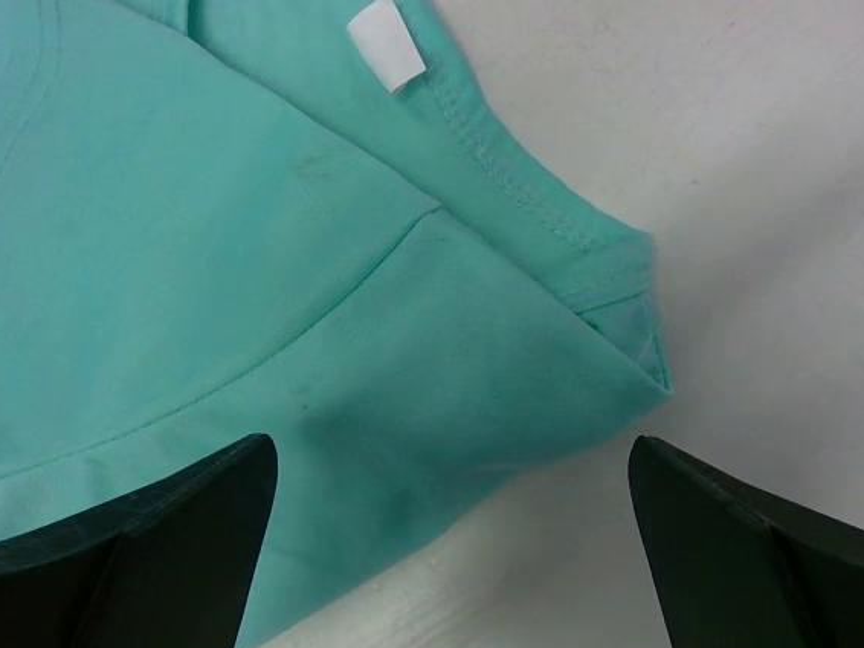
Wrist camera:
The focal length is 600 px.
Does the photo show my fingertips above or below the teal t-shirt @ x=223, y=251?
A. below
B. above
A
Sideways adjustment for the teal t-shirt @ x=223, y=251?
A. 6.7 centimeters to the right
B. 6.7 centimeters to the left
B
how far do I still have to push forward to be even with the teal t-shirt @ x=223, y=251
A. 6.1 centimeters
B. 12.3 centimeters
A
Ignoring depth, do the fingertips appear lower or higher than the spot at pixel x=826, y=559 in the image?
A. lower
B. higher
B
